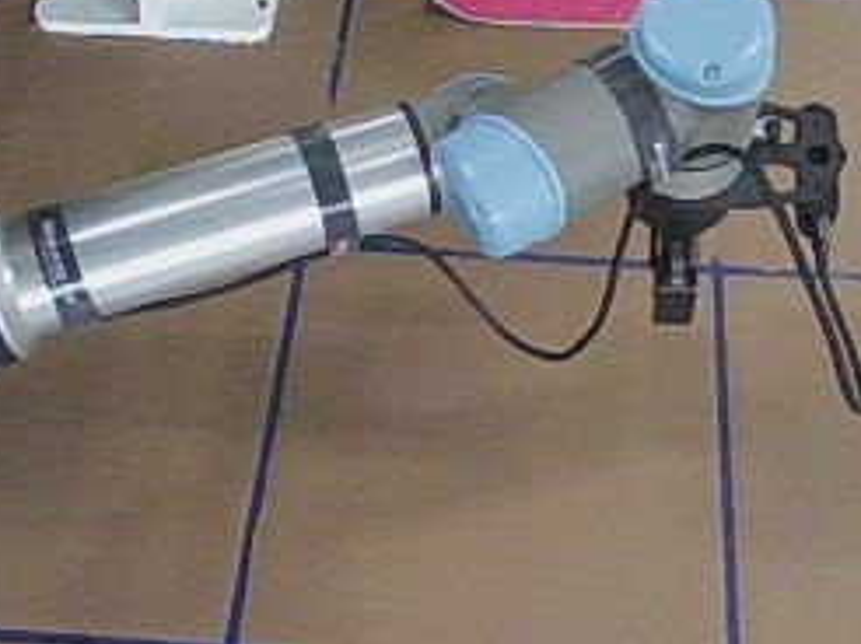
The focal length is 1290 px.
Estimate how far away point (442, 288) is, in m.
1.221
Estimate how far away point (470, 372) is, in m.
1.167
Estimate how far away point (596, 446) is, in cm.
112.5
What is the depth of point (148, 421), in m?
1.138
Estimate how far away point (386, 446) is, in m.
1.123
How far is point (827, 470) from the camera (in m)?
1.116
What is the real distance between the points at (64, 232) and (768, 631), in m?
0.628
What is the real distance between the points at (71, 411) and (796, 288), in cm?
67.3
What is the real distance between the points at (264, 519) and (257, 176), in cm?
40.9
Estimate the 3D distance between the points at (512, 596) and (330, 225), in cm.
40.3
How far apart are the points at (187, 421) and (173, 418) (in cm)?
1.5
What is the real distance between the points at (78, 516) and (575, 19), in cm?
74.2
